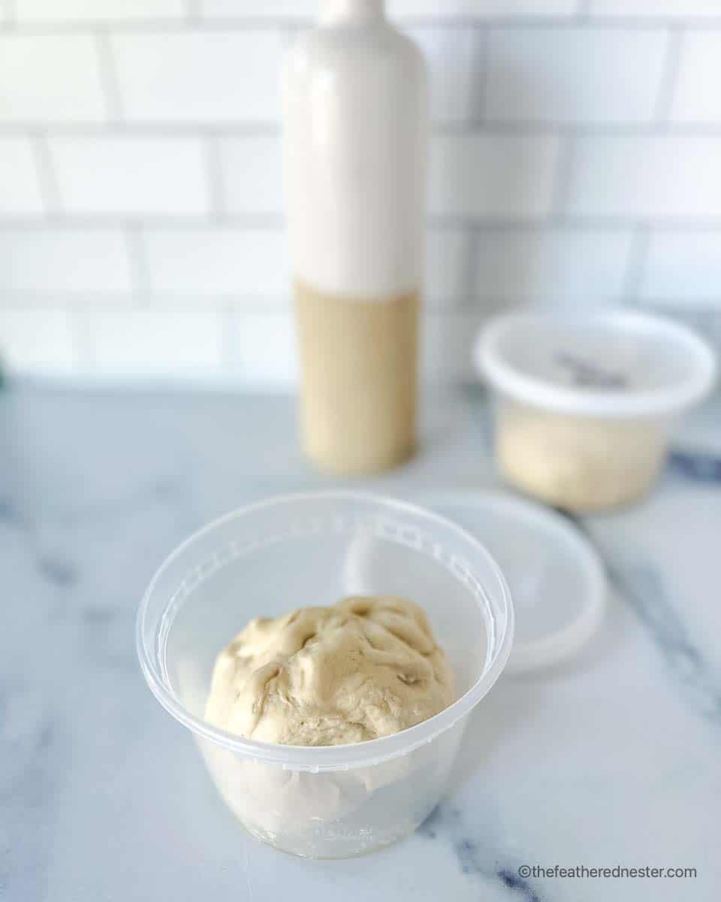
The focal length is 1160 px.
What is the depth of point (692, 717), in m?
0.42
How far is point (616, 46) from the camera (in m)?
0.50
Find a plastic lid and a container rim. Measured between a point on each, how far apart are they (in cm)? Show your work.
Plastic lid: at (535, 572), depth ~ 48.0 cm
Container rim: at (348, 749), depth ~ 34.5 cm
Gap in the image plane ~ 8.5 cm
Depth gap = 48.0 - 34.5 = 13.5 cm
Total distance = sqrt(gap in the image plane**2 + depth gap**2) = sqrt(8.5**2 + 13.5**2) = 16.0 cm
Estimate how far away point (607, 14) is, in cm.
49.6
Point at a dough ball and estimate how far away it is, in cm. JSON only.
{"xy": [332, 675], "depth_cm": 36.8}
